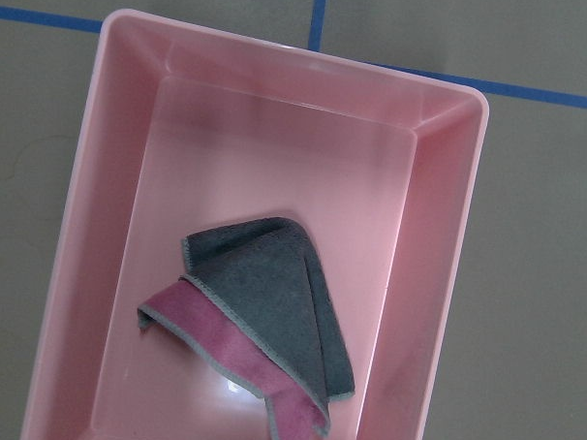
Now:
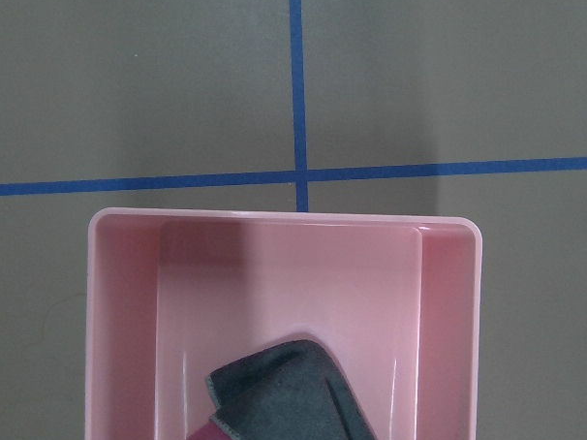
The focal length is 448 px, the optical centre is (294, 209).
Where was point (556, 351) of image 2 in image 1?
[520, 270]
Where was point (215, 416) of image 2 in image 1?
[187, 274]
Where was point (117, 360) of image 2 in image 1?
[103, 183]
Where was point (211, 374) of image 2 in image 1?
[189, 236]
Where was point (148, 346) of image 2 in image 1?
[129, 195]
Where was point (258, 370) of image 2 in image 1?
[236, 240]
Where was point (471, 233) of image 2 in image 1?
[478, 105]
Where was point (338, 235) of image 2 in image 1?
[338, 123]
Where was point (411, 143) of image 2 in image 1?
[422, 49]
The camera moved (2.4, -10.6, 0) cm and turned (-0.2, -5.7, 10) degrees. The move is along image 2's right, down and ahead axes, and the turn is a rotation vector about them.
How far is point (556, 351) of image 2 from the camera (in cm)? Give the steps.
Same point in image 1: (520, 270)
Lens distortion: small
Without the rotation = (520, 270) rotated by (0.2, 5.7, -10) degrees = (586, 225)
Disparity in y = 225 - 351 = -126 px
Pixels from centre = 225 - 209 = 16 px
Depth = (focal length · move down - pixels from centre · move ahead) / disparity = (448 · (-10.6) - 16 · 0) / (-126) = (-4748.8 - 0) / (-126) = -4748.8 / (-126) = 37.7 cm
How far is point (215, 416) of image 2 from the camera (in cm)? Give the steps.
Same point in image 1: (187, 274)
Lens distortion: small
Without the rotation = (187, 274) rotated by (0.2, 5.7, -10) degrees = (245, 285)
Disparity in y = 285 - 416 = -131 px
Pixels from centre = 285 - 209 = 76 px
Depth = (focal length · move down - pixels from centre · move ahead) / disparity = (448 · (-10.6) - 76 · 0) / (-131) = (-4748.8 - 0) / (-131) = -4748.8 / (-131) = 36.3 cm
